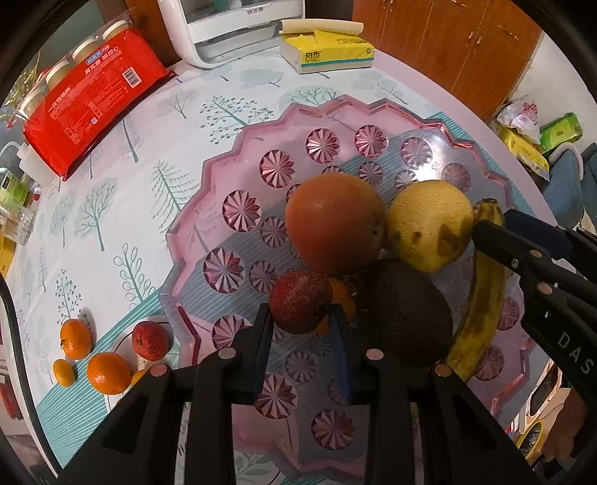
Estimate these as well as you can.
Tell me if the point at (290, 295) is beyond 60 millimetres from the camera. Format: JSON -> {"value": true}
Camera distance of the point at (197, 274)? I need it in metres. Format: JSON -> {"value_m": 0.126}
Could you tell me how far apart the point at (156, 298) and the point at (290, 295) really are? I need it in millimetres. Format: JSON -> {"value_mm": 150}
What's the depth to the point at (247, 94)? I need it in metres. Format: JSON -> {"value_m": 0.265}
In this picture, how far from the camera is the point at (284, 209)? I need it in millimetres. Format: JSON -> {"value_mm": 173}
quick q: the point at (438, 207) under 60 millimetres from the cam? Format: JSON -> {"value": false}
